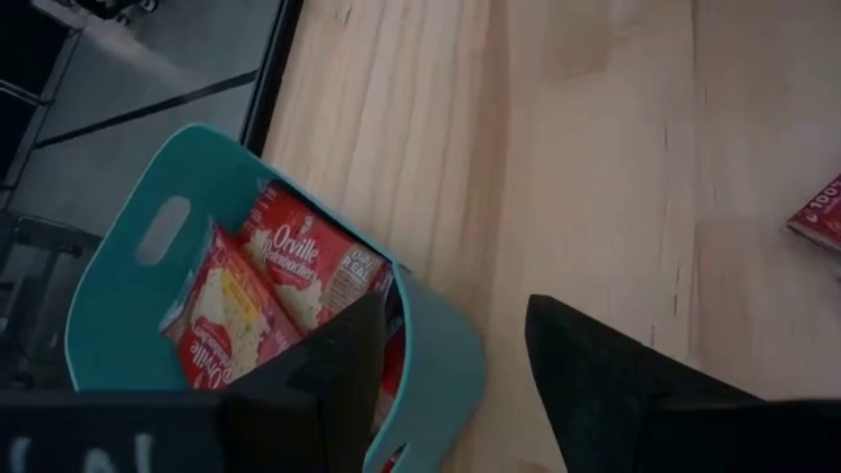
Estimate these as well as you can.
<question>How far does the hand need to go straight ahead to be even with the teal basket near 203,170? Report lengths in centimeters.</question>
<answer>21.3</answer>
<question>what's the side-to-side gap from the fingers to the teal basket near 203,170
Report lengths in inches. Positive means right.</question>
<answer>-6.8</answer>
